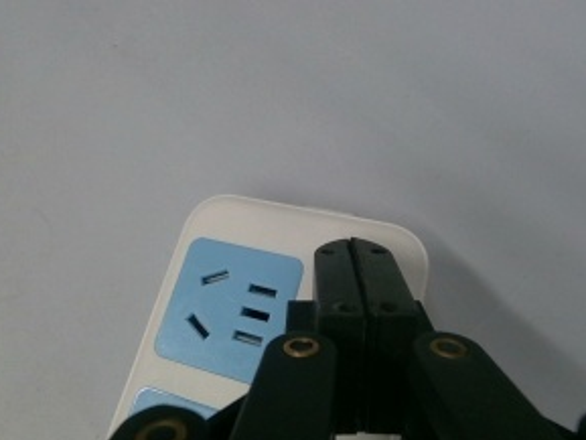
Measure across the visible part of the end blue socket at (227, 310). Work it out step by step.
Real size ~ 3.3 cm
Opposite edges: (208, 370), (248, 248)
Size in the image = sqrt((248 - 208)**2 + (370 - 248)**2) = 128 px
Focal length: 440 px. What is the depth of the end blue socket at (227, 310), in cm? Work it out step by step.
Distance from the camera = focal length * real size / size in the image = 440 * 3.3 / 128 = 11.3 cm
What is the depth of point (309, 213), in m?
0.121
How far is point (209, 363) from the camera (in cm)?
11.2
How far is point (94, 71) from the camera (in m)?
0.197
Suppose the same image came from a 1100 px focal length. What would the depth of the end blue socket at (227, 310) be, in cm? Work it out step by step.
Distance from the camera = focal length * real size / size in the image = 1100 * 3.3 / 128 = 28.4 cm
